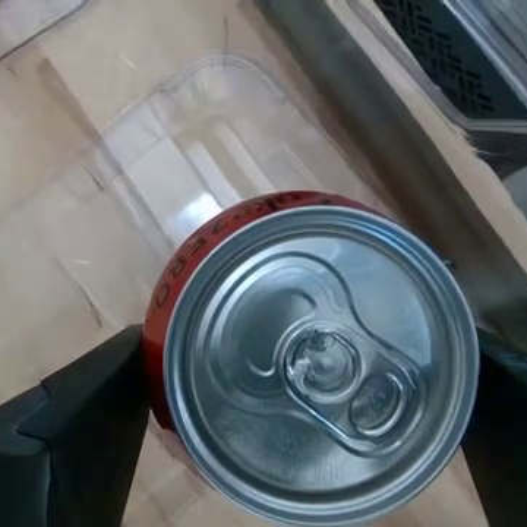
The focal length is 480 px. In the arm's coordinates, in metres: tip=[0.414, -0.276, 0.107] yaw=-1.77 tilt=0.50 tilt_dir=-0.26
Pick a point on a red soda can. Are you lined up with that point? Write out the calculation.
Red soda can: pixel (314, 372)
Where the gripper would land: (288, 347)
Gap right in the picture ~ 0.001 m
Gap up in the picture ~ -0.004 m
Picture right, in the arm's axes = (cos(yaw), sin(yaw)) = (cos(-1.77), sin(-1.77)) = (-0.198, -0.980)
Picture up, in the arm's axes = (-sin(yaw), cos(yaw)) = (0.980, -0.198)
Move = gap right * picture right + gap up * picture up = 0.001 * (-0.198, -0.980) + (-0.004) * (0.980, -0.198) = (-0.004, 0.000) m
New position = tip + move = (0.414, -0.276) + (-0.004, 0.000) = (0.410, -0.276) m
Length of the move = sqrt((-0.004)**2 + 0.000**2) = 0.004 m
Lined up (within 0.02 m)? 0.004 < 0.02, so yes
